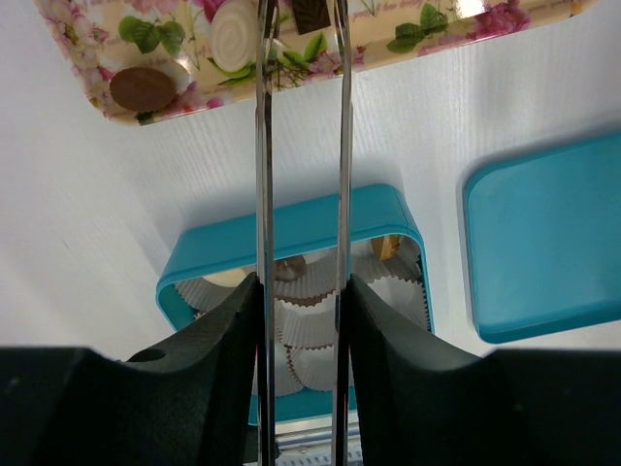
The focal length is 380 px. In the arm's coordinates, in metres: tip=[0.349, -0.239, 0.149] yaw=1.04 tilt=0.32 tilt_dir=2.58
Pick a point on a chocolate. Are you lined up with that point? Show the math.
Chocolate: pixel (141, 89)
Going straight down, the gripper lands at: (302, 158)
Gap right in the picture ≈ -0.092 m
Gap up in the picture ≈ 0.050 m
Picture right, in the arm's axes = (cos(yaw), sin(yaw)) = (cos(1.04), sin(1.04)) = (0.506, 0.862)
Picture up, in the arm's axes = (-sin(yaw), cos(yaw)) = (-0.862, 0.506)
Move = gap right × picture right + gap up × picture up = -0.092 × (0.506, 0.862) + 0.050 × (-0.862, 0.506) = (-0.090, -0.054) m
Goal = tip + move = (0.349, -0.239) + (-0.090, -0.054) = (0.259, -0.293) m
Length of the move = √((-0.090)² + (-0.054)²) = 0.105 m
Lined up (within 0.02 m)? 0.105 ≥ 0.02, so no
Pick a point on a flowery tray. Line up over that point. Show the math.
Flowery tray: pixel (104, 36)
Going straight down, the gripper lands at: (302, 158)
Gap right in the picture ≈ -0.114 m
Gap up in the picture ≈ 0.076 m
Picture right, in the arm's axes = (cos(yaw), sin(yaw)) = (cos(1.04), sin(1.04)) = (0.506, 0.862)
Picture up, in the arm's axes = (-sin(yaw), cos(yaw)) = (-0.862, 0.506)
Move = gap right × picture right + gap up × picture up = -0.114 × (0.506, 0.862) + 0.076 × (-0.862, 0.506) = (-0.123, -0.060) m
Goal = tip + move = (0.349, -0.239) + (-0.123, -0.060) = (0.226, -0.299) m
Length of the move = √((-0.123)² + (-0.060)²) = 0.137 m
Lined up already (within 0.02 m)? 0.137 ≥ 0.02, so no
